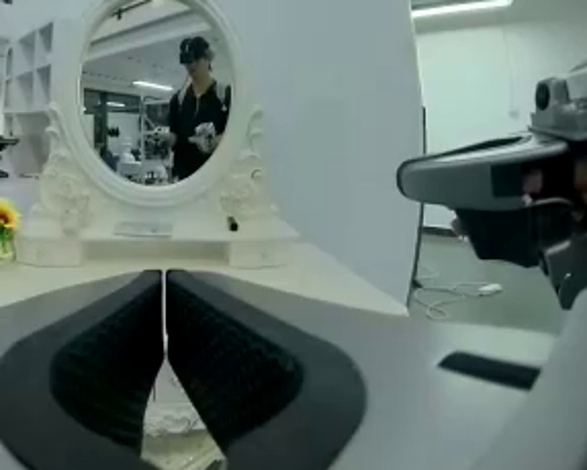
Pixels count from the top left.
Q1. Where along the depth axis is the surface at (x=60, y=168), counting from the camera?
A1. It's roughly 64.6 centimeters from the lens.

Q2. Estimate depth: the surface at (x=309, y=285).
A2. Maybe 77.7 centimeters.

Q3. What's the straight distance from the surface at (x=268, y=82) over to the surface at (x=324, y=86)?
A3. That's roughly 20.1 centimeters.

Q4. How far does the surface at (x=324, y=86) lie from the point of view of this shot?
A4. I'd say 101.7 centimeters.

